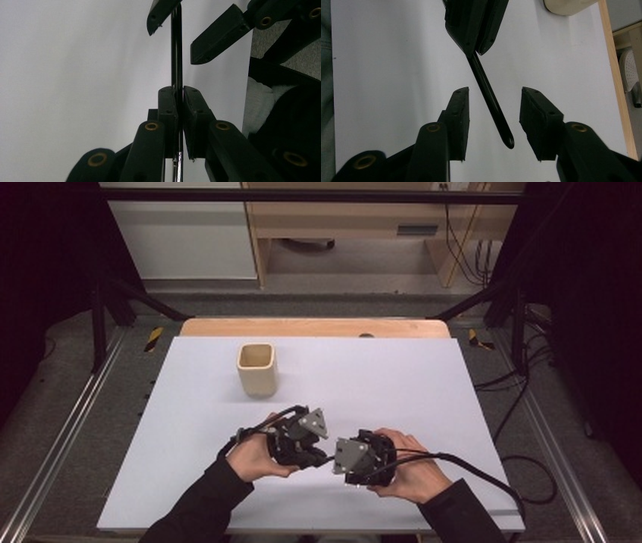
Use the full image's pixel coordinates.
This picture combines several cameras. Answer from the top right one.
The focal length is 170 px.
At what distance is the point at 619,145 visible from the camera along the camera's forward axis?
346 mm

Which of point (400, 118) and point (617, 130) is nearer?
point (400, 118)

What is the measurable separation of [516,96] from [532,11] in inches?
6.26

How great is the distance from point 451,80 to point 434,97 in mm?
29

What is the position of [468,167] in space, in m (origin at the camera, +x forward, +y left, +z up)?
(0.192, 0.015, -0.089)

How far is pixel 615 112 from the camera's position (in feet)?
1.185

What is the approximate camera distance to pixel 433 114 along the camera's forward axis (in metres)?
0.184

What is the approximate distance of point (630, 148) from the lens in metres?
0.407

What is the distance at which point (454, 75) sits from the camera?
203 millimetres

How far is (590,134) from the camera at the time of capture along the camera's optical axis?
0.207 ft

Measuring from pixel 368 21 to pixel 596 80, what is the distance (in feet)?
1.328

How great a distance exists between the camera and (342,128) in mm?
147

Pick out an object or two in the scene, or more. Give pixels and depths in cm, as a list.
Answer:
- thin black stick (488, 94): 10.6 cm

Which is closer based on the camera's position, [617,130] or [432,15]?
[432,15]

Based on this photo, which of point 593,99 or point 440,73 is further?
point 593,99

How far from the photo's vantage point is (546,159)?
0.078 m

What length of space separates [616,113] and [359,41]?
0.478m

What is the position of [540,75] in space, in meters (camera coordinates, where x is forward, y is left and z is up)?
(0.270, -0.097, 0.024)
